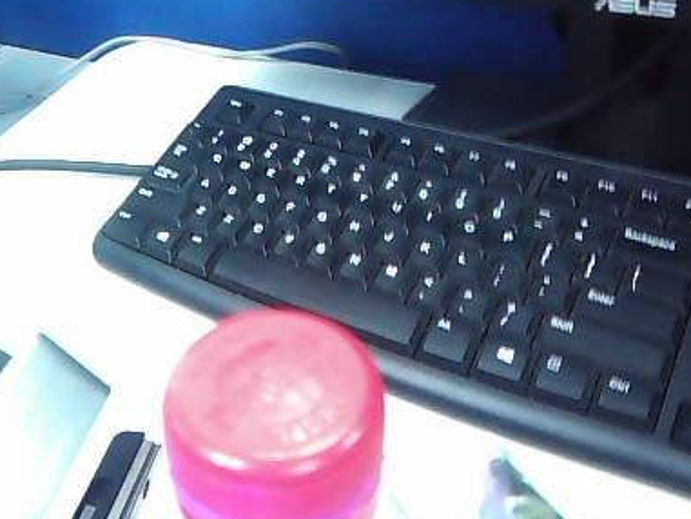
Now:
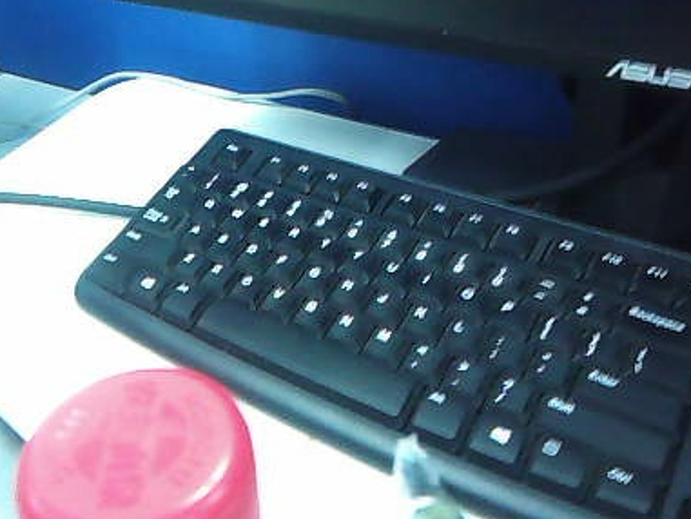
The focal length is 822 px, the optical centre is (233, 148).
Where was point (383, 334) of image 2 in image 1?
[390, 270]
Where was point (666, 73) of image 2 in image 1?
[651, 3]
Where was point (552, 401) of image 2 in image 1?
[553, 322]
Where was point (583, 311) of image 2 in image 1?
[580, 236]
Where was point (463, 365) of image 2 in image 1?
[467, 294]
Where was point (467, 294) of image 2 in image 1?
[468, 228]
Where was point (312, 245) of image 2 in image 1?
[319, 191]
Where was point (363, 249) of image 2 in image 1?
[368, 192]
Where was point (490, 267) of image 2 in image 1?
[490, 201]
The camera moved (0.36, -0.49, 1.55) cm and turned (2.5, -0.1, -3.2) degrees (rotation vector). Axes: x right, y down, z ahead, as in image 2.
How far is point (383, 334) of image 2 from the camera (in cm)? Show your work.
Match in image 1: (390, 270)
Lens distortion: small
With the camera's turn undone = (390, 270) rotated by (-2.5, 0.1, 3.2) degrees = (385, 316)
Parallax in y = 316 - 334 = -18 px
Pixels from centre = 316 - 148 = 168 px
Depth = (focal length * move down - pixels from centre * move ahead) / parallax = (822 * (-0.49) - 168 * 1.55) / (-18) = (-402.78 - 260.4) / (-18) = -663.18 / (-18) = 36.8 cm
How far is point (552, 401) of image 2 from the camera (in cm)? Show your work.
Match in image 1: (553, 322)
Lens distortion: small
With the camera's turn undone = (553, 322) rotated by (-2.5, 0.1, 3.2) degrees = (547, 378)
Parallax in y = 378 - 401 = -23 px
Pixels from centre = 378 - 148 = 230 px
Depth = (focal length * move down - pixels from centre * move ahead) / parallax = (822 * (-0.49) - 230 * 1.55) / (-23) = (-402.78 - 356.5) / (-23) = -759.28 / (-23) = 33.0 cm
